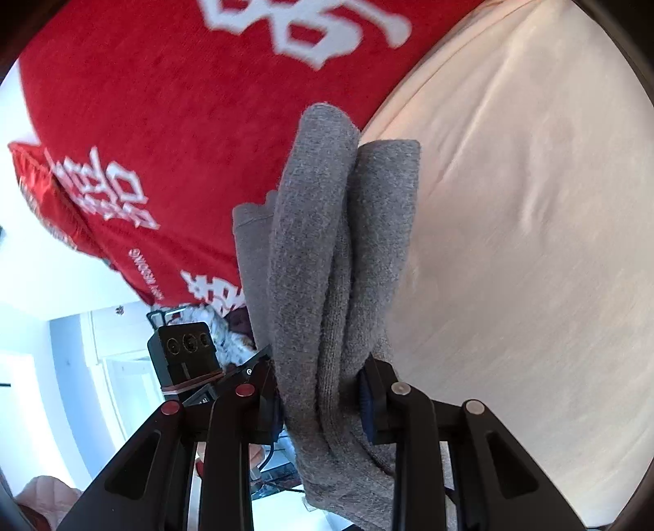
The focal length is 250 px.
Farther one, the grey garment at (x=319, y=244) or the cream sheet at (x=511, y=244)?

the cream sheet

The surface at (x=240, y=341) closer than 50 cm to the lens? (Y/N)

N

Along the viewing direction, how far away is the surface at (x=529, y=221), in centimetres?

15.6 cm

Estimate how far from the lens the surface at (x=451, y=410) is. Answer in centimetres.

6.9 cm

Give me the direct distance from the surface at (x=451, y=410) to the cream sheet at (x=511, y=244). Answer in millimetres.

179 mm

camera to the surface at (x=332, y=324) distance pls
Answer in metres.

0.086 m

